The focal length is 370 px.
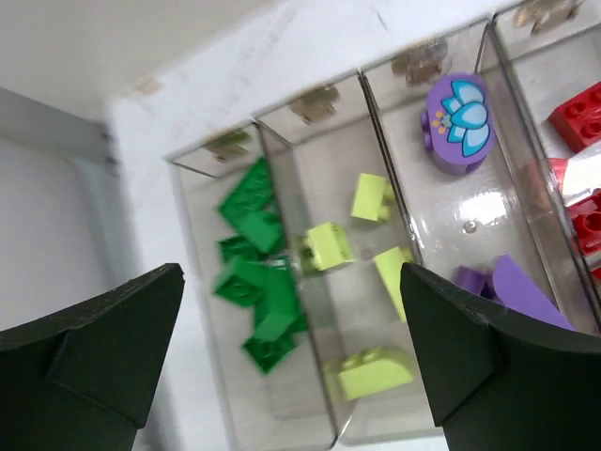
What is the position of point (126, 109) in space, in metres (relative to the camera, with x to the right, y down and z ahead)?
(-0.190, -0.131, 0.393)

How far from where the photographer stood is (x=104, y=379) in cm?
9.3

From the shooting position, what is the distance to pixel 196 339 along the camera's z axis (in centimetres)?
34.2

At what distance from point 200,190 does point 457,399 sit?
0.974 ft

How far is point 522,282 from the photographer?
0.663 feet

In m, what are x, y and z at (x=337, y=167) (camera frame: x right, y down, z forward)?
(0.028, -0.052, 0.303)

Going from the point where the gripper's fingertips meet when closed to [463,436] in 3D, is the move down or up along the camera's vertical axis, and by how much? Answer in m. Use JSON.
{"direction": "down", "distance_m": 0.036}

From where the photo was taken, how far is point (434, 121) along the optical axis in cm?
24.7

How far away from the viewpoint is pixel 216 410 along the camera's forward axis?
1.082ft

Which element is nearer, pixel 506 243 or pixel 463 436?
pixel 463 436

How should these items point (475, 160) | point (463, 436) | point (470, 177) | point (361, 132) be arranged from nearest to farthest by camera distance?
point (463, 436) → point (475, 160) → point (470, 177) → point (361, 132)

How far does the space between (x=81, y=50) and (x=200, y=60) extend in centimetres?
10.3

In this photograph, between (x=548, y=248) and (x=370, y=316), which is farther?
(x=370, y=316)

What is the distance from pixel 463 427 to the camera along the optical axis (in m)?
0.092

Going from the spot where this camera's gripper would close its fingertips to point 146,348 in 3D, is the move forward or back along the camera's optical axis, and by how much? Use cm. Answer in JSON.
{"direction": "back", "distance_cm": 3.2}

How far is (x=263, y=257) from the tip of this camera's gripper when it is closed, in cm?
15.1

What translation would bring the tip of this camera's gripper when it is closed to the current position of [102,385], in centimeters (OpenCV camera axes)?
(-4.5, 2.3, -5.7)

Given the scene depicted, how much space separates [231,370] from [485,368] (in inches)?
11.16

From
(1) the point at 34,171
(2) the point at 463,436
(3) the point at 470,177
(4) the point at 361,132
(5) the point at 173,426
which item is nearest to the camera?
(2) the point at 463,436

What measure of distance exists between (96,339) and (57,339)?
1.3 cm

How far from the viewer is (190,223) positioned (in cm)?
35.3

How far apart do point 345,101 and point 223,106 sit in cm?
13.2

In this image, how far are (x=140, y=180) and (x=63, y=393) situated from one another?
33.4cm

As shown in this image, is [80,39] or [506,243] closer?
[506,243]

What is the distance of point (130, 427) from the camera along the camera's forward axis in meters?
0.107

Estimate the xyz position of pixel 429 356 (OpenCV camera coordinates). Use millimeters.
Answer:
(40, 40, 117)

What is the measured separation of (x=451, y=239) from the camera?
27.0 centimetres
